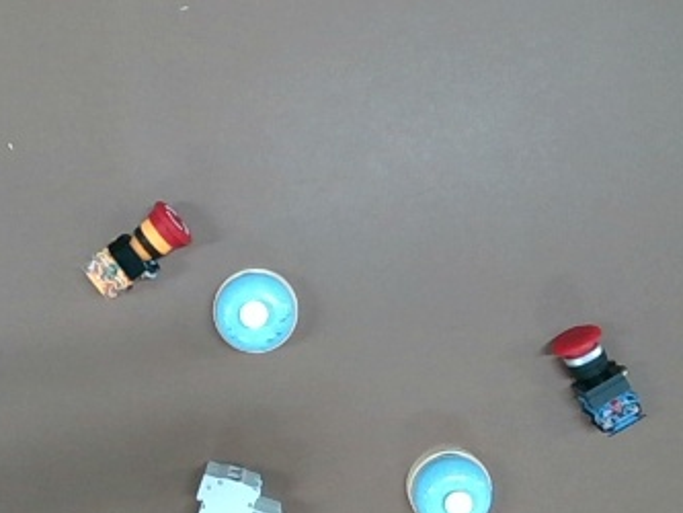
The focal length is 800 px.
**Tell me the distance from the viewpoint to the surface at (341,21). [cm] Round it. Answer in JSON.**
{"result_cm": 60}

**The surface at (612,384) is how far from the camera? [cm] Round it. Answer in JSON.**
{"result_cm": 60}

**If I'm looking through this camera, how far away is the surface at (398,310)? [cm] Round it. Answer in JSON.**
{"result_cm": 61}

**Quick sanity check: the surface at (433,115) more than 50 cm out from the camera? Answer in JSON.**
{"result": true}

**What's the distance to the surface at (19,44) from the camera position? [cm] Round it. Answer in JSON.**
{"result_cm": 58}

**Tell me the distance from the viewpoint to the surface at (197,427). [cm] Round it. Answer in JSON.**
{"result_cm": 61}

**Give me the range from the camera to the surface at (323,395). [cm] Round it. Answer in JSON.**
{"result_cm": 61}

